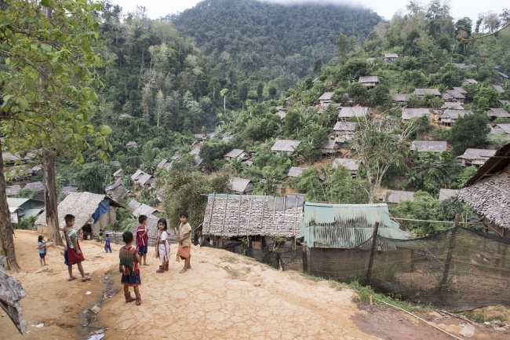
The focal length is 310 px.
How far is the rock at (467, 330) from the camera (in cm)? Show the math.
Edge pixels: (472, 324), (463, 336)
Real span ≈ 22.2 cm
Span in the image = sqrt((472 - 463)^2 + (336 - 324)^2) = 15 px
Distance from the camera = focal length * real span / span in the image = 310 * 22.2 / 15 = 458.8 cm
